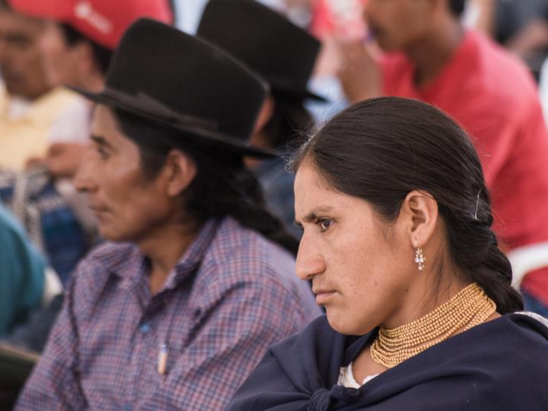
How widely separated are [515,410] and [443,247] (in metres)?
0.43

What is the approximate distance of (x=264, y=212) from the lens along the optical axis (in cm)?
534

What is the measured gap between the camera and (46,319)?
20.6 feet

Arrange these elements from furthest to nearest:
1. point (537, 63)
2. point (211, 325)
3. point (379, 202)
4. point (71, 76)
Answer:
point (537, 63)
point (71, 76)
point (211, 325)
point (379, 202)

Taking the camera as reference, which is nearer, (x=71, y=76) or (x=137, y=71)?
(x=137, y=71)

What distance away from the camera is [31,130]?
937 cm

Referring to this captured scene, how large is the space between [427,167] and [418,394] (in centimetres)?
41

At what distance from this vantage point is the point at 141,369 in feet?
16.4

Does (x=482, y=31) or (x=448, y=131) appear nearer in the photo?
(x=448, y=131)

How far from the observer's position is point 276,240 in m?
5.29

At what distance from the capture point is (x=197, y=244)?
519 centimetres

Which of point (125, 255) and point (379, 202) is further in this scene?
point (125, 255)

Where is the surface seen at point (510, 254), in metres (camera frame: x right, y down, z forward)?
(0.83, 0.17, 7.27)

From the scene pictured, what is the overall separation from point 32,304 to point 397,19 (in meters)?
1.91

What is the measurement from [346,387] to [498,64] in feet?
12.9

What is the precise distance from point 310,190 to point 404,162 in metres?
0.21

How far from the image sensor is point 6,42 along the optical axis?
8.97 m

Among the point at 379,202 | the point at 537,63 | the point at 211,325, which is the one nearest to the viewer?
the point at 379,202

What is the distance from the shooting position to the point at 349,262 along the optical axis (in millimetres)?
3615

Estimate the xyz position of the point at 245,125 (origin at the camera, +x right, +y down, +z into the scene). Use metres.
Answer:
(-0.07, -0.21, 5.41)

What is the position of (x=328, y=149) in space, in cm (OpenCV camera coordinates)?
(10, -10, 370)

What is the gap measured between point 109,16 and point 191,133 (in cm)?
329

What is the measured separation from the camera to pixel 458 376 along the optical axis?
11.3 feet
